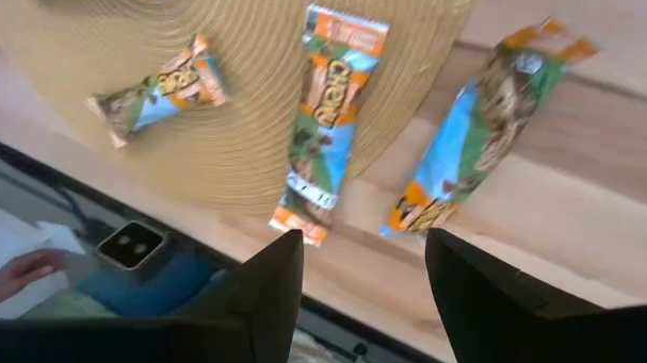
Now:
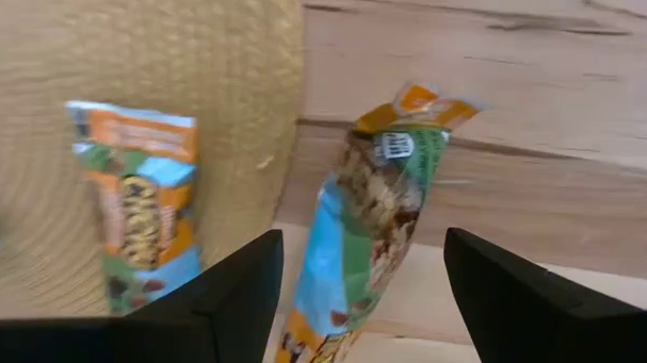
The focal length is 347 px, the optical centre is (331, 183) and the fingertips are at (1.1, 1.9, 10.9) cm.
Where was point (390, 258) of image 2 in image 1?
[499, 146]
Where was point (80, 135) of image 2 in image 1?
[307, 29]
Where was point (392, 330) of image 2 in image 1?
[475, 227]
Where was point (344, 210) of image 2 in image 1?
[475, 106]
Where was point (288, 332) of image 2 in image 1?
[404, 196]
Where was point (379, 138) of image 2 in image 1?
[517, 55]
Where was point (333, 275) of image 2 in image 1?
[452, 155]
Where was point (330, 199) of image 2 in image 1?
[466, 98]
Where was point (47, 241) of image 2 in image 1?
[253, 106]
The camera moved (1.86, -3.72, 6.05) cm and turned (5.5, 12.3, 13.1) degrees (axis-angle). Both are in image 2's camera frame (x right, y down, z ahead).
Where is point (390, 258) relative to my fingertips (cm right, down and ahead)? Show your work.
In image 1: (499, 146)
Lens distortion: small
Without the rotation = (499, 146) rotated by (-5.5, -12.3, -13.1) degrees = (406, 155)
Disparity in y = 155 - 258 = -103 px
Pixels from centre = 155 - 183 = -28 px
Depth = (focal length × move down - pixels from centre × move ahead) / disparity = (347 × (-3.72) - (-28) × 6.05) / (-103) = (-1290.84 - (-169.4)) / (-103) = -1121.44 / (-103) = 10.9 cm
Right of the camera = (x - centre x) × depth / focal length = (390 - 331) × 10.9 / 347 = 1.9 cm
Down from the camera = (y - centre y) × depth / focal length = (258 - 183) × 10.9 / 347 = 2.4 cm
Offset = (right, down, depth) - fingertips = (1.9, 2.4, 10.9) - (1.1, 1.9, 10.9) = (0.8, 0.5, 0.0) cm
Would closing now pinch that exact spot? yes
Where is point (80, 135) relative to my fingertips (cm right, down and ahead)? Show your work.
In image 1: (307, 29)
Lens distortion: small
Without the rotation = (307, 29) rotated by (-5.5, -12.3, -13.1) degrees = (201, 79)
Disparity in x = 201 - 80 = 121 px
Pixels from centre = 201 - 331 = -130 px
Depth = (focal length × move right - pixels from centre × move ahead) / disparity = (347 × 1.86 - (-130) × 6.05) / 121 = (645.42 - (-786.5)) / 121 = 1431.92 / 121 = 11.8 cm
Right of the camera ≈ -8.7 cm
Down from the camera ≈ -1.7 cm
Offset = (right, down, depth) - fingertips = (-8.7, -1.7, 11.8) - (1.1, 1.9, 10.9) = (-9.8, -3.6, 0.9) cm
Would closing now pinch that exact spot? no
